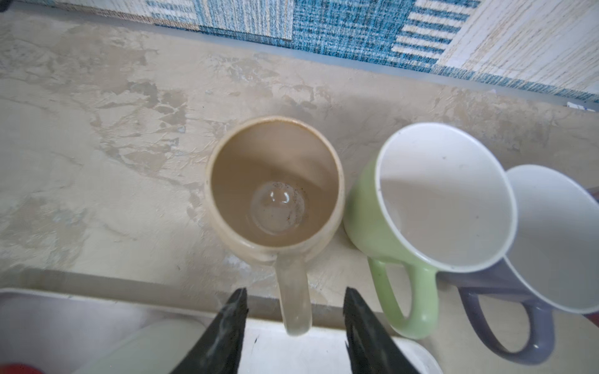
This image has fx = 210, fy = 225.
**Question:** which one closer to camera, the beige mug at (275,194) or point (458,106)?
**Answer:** the beige mug at (275,194)

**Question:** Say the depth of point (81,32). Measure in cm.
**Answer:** 27.0 cm

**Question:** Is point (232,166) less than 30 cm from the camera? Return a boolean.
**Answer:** true

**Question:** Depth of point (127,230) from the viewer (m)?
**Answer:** 0.199 m

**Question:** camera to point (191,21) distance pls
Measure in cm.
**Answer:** 29.3 cm

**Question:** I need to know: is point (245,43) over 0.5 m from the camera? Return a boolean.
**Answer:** false

